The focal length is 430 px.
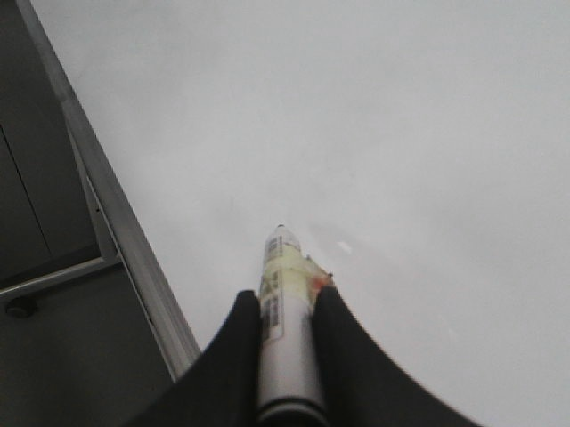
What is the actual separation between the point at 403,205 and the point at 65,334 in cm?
118.1

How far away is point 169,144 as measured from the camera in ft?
1.063

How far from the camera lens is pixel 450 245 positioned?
199 millimetres

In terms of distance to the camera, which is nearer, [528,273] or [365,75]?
[528,273]

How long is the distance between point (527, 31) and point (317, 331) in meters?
0.193

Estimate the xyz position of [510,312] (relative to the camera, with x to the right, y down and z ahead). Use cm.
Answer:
(9.1, 4.4, 17.9)

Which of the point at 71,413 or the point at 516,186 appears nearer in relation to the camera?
the point at 516,186

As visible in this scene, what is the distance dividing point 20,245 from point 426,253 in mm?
1186

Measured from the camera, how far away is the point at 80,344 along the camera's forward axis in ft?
3.711

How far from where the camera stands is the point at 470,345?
0.183 meters

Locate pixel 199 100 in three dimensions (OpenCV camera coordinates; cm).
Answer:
(-6.5, -7.7, 32.2)

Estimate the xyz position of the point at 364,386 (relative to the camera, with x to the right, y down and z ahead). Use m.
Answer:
(0.012, 0.029, 0.071)

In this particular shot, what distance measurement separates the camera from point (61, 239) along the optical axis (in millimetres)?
1172

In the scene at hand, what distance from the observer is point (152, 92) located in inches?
14.08

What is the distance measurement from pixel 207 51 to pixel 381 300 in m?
0.233

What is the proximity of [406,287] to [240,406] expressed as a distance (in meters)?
0.151

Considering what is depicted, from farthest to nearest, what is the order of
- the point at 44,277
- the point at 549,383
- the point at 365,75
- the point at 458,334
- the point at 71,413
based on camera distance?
the point at 44,277 → the point at 71,413 → the point at 365,75 → the point at 458,334 → the point at 549,383

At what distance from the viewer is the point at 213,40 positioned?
0.337 meters

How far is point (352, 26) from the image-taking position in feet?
0.880

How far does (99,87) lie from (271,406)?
398mm

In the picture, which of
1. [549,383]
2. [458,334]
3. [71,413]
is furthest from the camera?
[71,413]

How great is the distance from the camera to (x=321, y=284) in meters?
0.133
